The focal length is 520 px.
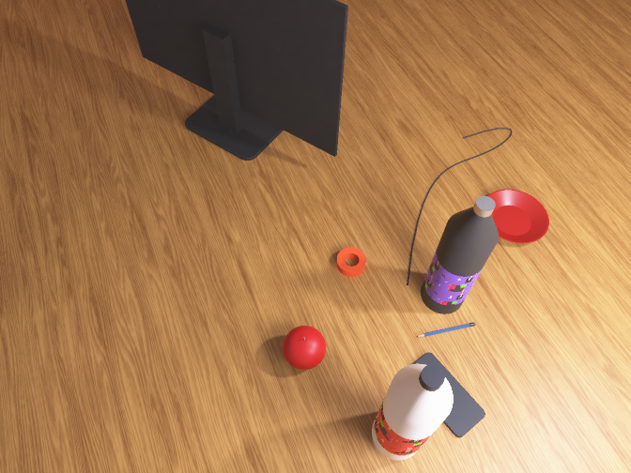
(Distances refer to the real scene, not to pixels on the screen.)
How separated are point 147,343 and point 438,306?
1.868 feet

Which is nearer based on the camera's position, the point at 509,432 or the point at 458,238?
the point at 458,238

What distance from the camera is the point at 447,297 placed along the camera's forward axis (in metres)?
0.992

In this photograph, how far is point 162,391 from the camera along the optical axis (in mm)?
956

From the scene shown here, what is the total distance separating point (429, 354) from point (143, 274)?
60.0 cm

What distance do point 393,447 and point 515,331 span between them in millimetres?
367

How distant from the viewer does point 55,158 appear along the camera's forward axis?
125.9 cm

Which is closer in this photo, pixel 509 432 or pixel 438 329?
pixel 509 432

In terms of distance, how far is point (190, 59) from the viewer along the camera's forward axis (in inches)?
48.85

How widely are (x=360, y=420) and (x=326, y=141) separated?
58.7 cm

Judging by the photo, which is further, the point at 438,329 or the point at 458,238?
the point at 438,329

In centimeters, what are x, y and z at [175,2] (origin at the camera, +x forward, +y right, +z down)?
(112.3, -30.1, -50.2)

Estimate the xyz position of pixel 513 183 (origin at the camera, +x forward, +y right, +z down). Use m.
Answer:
(1.242, 0.469, -0.126)

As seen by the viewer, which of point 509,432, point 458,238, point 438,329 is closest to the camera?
point 458,238

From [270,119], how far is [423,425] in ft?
2.558

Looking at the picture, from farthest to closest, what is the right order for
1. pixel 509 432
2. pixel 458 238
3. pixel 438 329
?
pixel 438 329 → pixel 509 432 → pixel 458 238

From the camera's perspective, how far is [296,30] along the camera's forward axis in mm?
975

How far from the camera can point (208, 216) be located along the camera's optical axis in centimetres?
117.3

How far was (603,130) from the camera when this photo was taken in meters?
1.344

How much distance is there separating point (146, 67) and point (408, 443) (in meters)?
1.187

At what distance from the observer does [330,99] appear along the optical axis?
1.052 metres

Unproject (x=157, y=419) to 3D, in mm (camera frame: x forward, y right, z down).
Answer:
(929, -280, 325)

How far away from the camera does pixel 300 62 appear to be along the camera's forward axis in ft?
3.373
